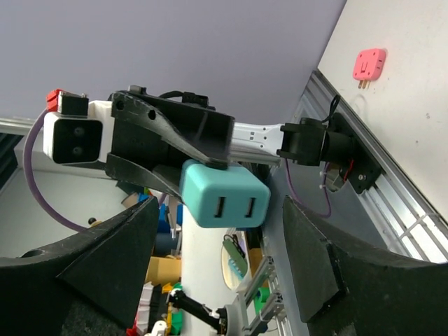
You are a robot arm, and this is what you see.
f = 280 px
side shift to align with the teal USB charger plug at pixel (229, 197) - right: 0.2 inches
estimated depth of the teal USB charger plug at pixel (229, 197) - 5.5 inches
